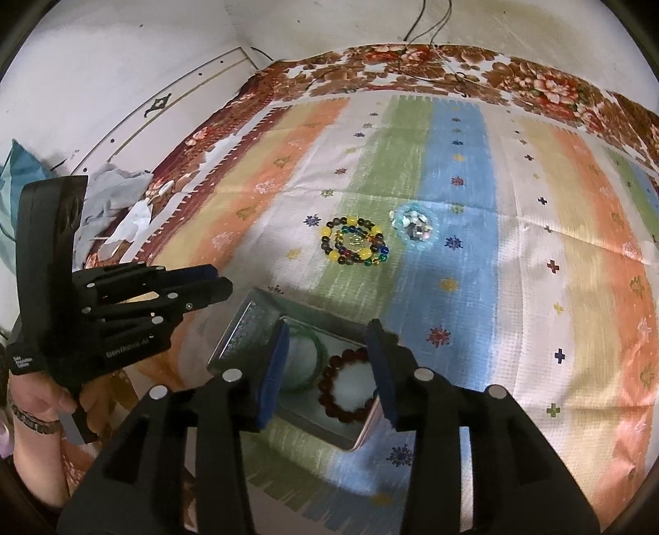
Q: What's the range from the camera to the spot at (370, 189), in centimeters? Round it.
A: 36
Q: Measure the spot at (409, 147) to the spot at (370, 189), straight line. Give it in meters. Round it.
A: 0.13
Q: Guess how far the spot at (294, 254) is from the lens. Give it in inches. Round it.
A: 13
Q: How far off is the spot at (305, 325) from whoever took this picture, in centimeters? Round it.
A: 25
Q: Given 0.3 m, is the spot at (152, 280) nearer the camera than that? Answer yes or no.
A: yes
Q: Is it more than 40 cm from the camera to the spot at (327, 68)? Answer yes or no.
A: yes
